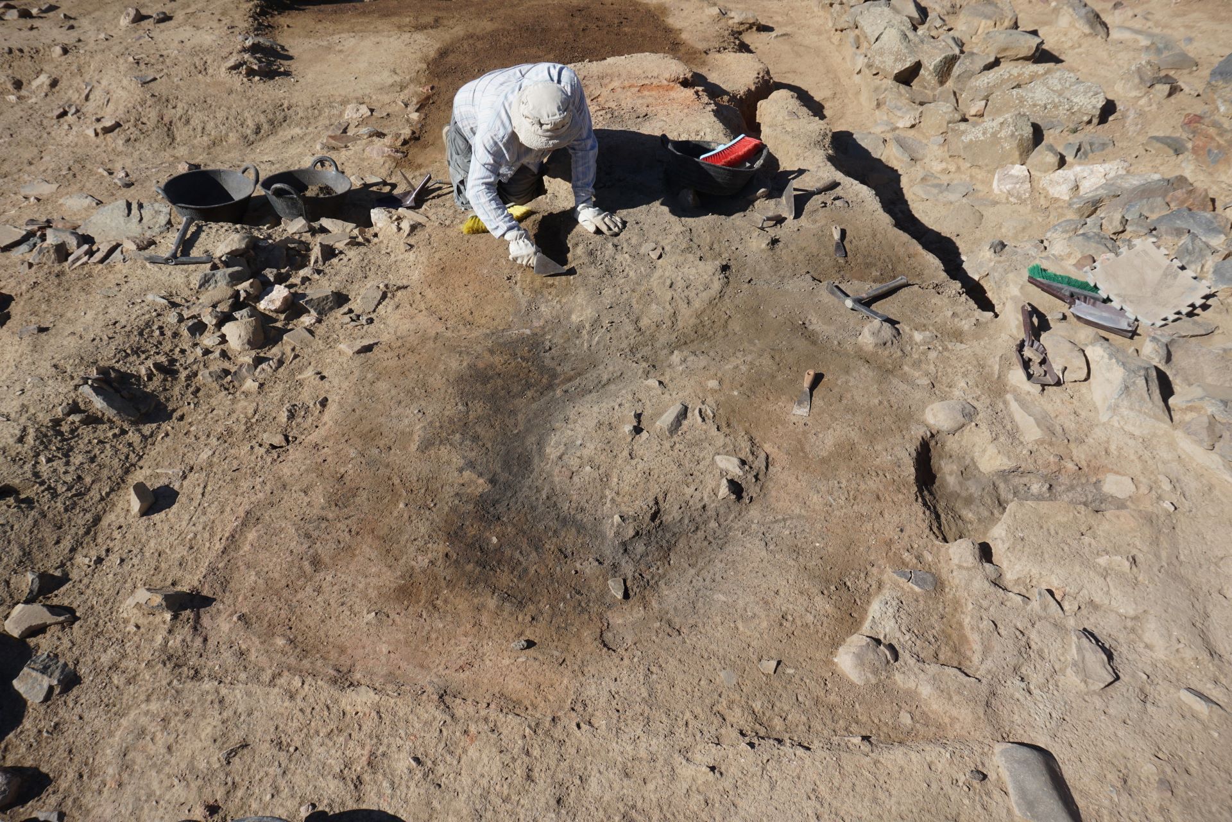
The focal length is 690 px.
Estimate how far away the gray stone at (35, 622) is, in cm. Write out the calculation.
Opposite edges: (5, 630), (70, 608)
True size ≈ 28.6 cm
Size in pixels = √((70 - 5)² + (630 - 608)²) = 69 px
Distance = focal length × true size / size in pixels = 690 × 28.6 / 69 = 286.0 cm
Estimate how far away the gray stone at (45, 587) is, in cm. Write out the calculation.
Opposite edges: (27, 579), (68, 579)
True size ≈ 17.9 cm
Size in pixels = 68 - 27 = 41 px
Distance = focal length × true size / size in pixels = 690 × 17.9 / 41 = 301.2 cm
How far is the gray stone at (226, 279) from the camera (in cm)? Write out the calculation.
Opposite edges: (197, 282), (250, 274)
True size ≈ 34.3 cm
Size in pixels = √((250 - 197)² + (282 - 274)²) = 54 px
Distance = focal length × true size / size in pixels = 690 × 34.3 / 54 = 438.3 cm
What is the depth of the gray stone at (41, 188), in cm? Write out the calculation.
Opposite edges: (20, 187), (56, 190)
True size ≈ 28.9 cm
Size in pixels = √((56 - 20)² + (190 - 187)²) = 36 px
Distance = focal length × true size / size in pixels = 690 × 28.9 / 36 = 553.9 cm
